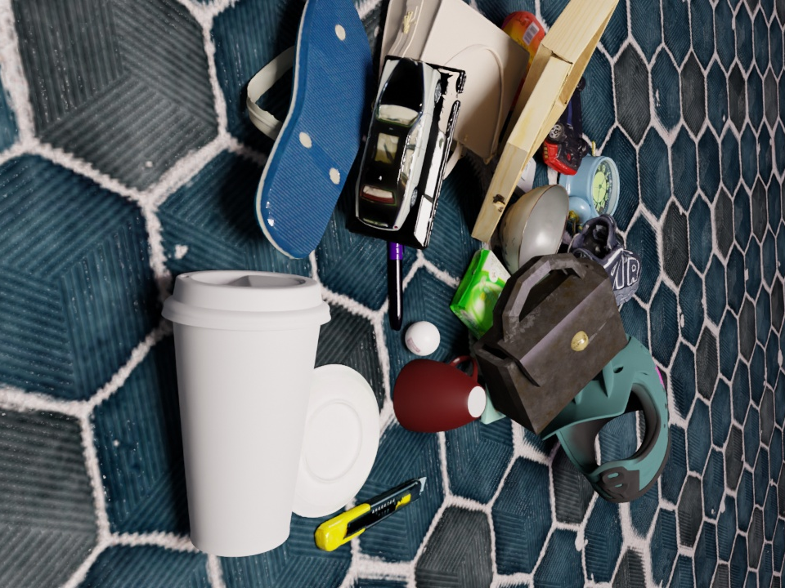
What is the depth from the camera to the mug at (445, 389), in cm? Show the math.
Edges: (392, 394), (486, 394)
Physical size across the view ≈ 11.0 cm
Size in the image = 486 − 392 = 94 px
Focal length ≈ 750 px
Distance = focal length × physical size ÷ size in the image = 750 × 11.0 ÷ 94 = 87.8 cm
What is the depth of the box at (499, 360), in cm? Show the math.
Edges: (510, 277), (530, 430)
Physical size across the view ≈ 20.6 cm
Size in the image = √((530 − 510)² + (430 − 277)²) = 154 px
Distance = focal length × physical size ÷ size in the image = 750 × 20.6 ÷ 154 = 100.3 cm
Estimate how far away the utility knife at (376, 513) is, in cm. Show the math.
Edges: (315, 543), (425, 476)
Physical size across the view ≈ 14.3 cm
Size in the image = √((425 − 315)² + (543 − 476)²) = 129 px
Distance = focal length × physical size ÷ size in the image = 750 × 14.3 ÷ 129 = 83.1 cm
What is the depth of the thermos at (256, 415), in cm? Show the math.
Edges: (245, 270), (245, 555)
Physical size across the view ≈ 23.9 cm
Size in the image = 555 − 270 = 285 px
Distance = focal length × physical size ÷ size in the image = 750 × 23.9 ÷ 285 = 62.9 cm
